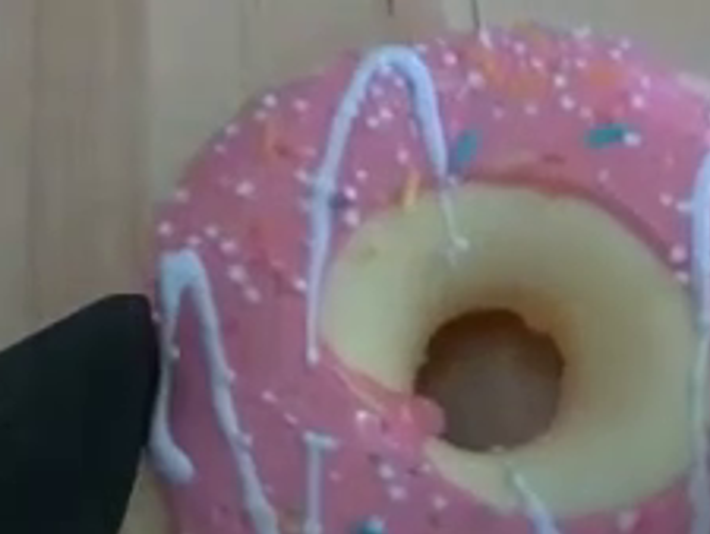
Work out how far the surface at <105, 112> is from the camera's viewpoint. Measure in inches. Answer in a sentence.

Along the camera's viewing axis, the surface at <105, 112> is 5.8 in out.

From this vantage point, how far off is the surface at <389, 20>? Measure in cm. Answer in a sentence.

The camera sees the surface at <389, 20> at a depth of 14.9 cm.

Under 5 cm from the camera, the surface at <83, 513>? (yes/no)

No.

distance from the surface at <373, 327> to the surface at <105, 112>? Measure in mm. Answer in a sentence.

The Euclidean distance from the surface at <373, 327> to the surface at <105, 112> measures 63 mm.

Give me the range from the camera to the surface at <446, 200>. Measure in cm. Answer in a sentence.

The surface at <446, 200> sits 10.8 cm from the camera.

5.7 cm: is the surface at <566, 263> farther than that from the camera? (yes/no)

Yes.

